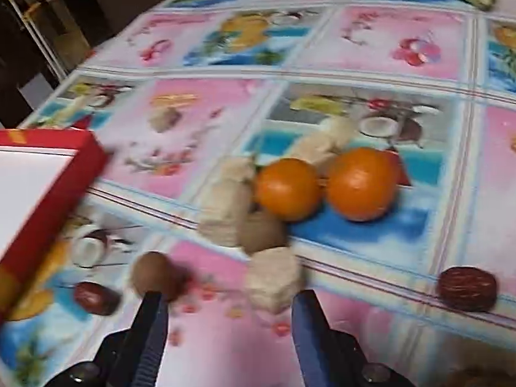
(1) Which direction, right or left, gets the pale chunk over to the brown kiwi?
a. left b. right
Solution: a. left
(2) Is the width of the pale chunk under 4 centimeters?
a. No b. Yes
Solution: b. Yes
